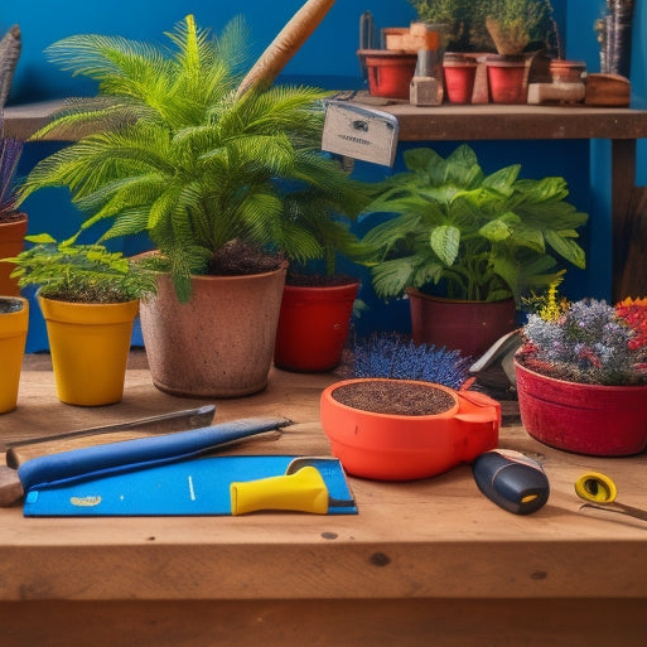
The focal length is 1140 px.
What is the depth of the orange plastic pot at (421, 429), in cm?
117.9
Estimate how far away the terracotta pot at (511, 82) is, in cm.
257.2
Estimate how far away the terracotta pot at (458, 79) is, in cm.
258.0
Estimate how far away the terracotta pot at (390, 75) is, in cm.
261.7
